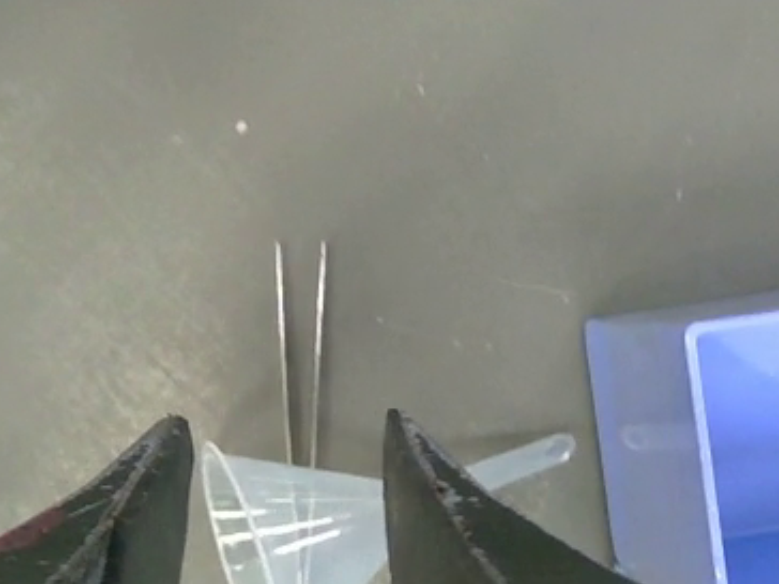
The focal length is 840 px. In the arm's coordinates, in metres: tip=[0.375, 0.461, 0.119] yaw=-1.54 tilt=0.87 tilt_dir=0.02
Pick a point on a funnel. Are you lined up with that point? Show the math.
Funnel: at (296, 529)
Going straight down, the gripper lands at: (289, 389)
Gap right in the picture ~ 0.003 m
Gap up in the picture ~ -0.040 m
Picture right, in the arm's axes = (cos(yaw), sin(yaw)) = (cos(-1.54), sin(-1.54)) = (0.031, -1.000)
Picture up, in the arm's axes = (-sin(yaw), cos(yaw)) = (1.000, 0.031)
Move = gap right * picture right + gap up * picture up = 0.003 * (0.031, -1.000) + (-0.040) * (1.000, 0.031) = (-0.040, -0.004) m
Target = tip + move = (0.375, 0.461) + (-0.040, -0.004) = (0.335, 0.457) m
Distance to move = sqrt((-0.040)**2 + (-0.004)**2) = 0.040 m
Lined up (within 0.02 m)? 0.040 >= 0.02, so no
